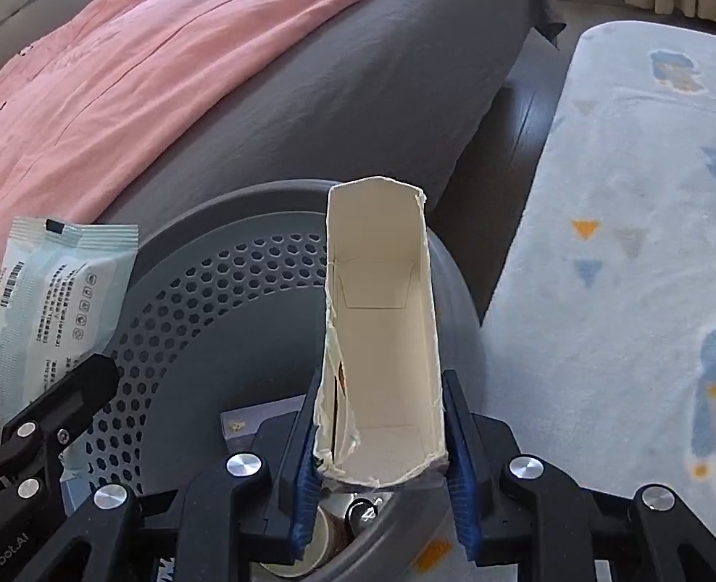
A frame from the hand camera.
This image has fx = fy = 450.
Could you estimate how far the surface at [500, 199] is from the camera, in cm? 92.1 cm.
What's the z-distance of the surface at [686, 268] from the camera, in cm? 17.8 cm.
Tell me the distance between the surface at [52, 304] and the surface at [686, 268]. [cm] 28.1 cm.
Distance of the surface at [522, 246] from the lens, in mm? 217 mm.
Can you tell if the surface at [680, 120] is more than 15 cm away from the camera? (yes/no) Yes.
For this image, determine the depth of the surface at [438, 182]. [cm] 60.6 cm.
